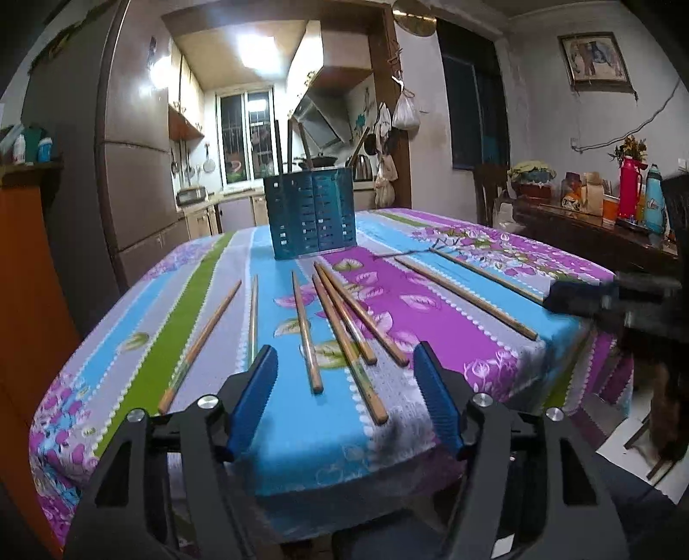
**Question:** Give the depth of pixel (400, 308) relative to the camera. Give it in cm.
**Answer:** 25

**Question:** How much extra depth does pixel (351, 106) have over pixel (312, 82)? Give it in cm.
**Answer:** 33

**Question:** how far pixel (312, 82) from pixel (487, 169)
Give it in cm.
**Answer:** 150

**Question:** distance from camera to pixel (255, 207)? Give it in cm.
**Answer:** 283

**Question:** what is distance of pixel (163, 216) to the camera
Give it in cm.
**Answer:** 89

